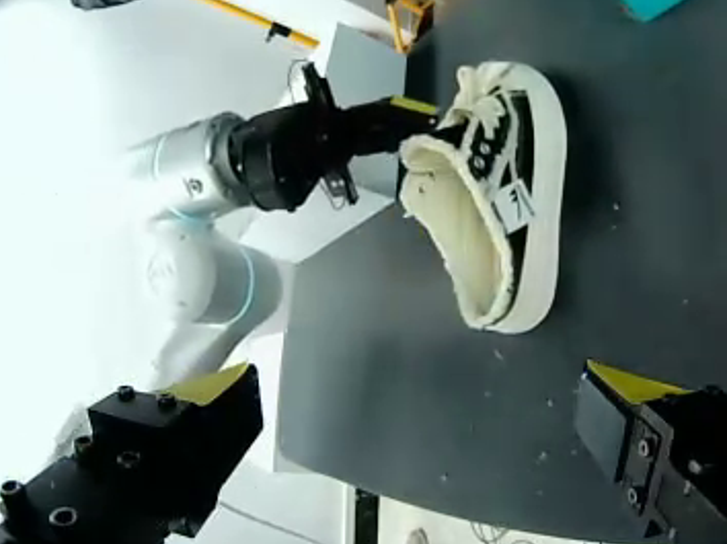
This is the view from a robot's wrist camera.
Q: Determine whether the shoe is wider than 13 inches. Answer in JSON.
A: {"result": false}
